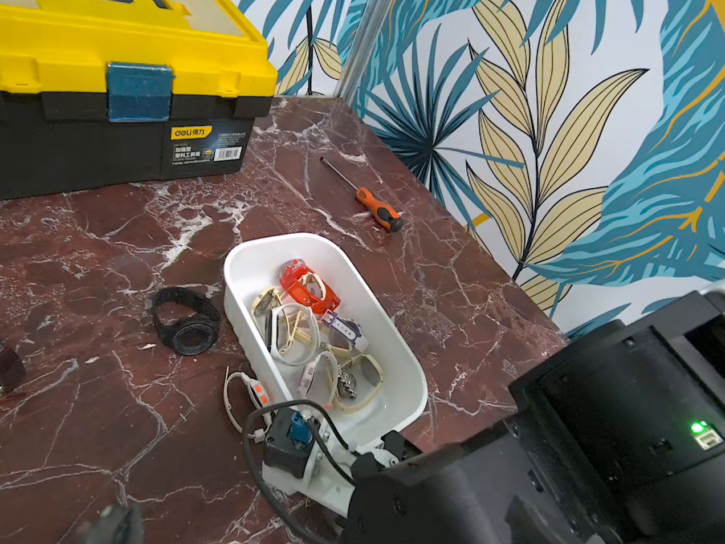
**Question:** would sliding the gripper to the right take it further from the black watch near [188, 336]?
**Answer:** Yes

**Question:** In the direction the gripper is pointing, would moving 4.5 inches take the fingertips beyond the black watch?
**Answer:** No

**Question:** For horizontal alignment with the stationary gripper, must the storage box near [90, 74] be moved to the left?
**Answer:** No

